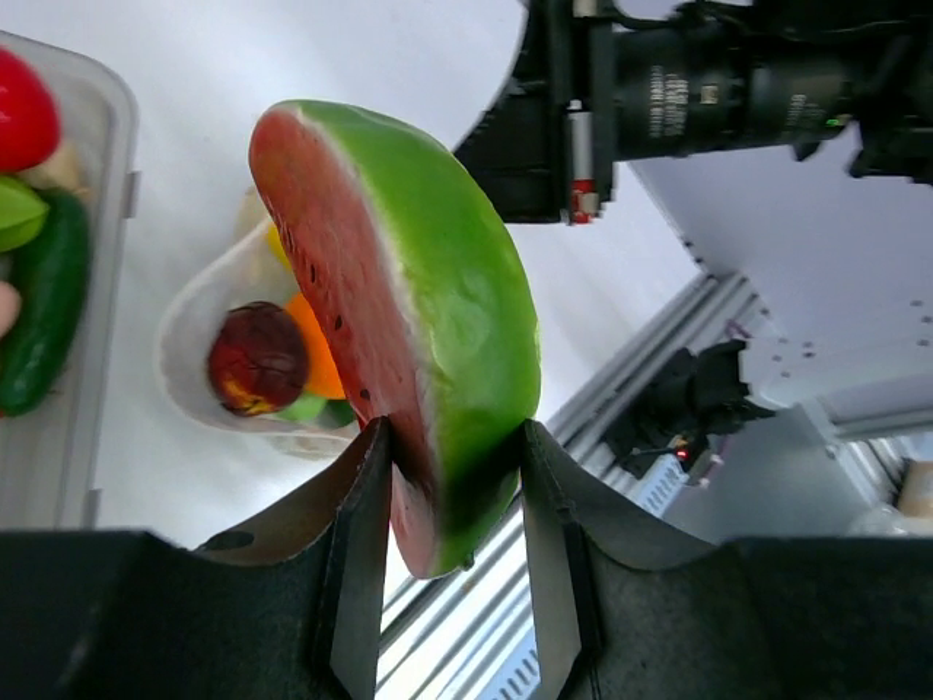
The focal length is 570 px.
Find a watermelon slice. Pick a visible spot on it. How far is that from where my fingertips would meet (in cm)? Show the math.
Where the fingertips would meet: pixel (461, 429), depth ~ 14.9 cm
Watermelon slice: pixel (438, 292), depth ~ 11.6 cm
Ahead = object depth - fingertip depth = 11.6 - 14.9 = -3.3 cm
Right of the fingertips ~ -0.4 cm
Down from the fingertips ~ -3.2 cm
Straight-line distance = sqrt(ahead**2 + right**2 + down**2) = sqrt((-3.3)**2 + (-0.4)**2 + (-3.2)**2) = 4.6 cm
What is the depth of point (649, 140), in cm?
25.5
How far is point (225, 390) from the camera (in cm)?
33.8
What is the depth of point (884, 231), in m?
0.710
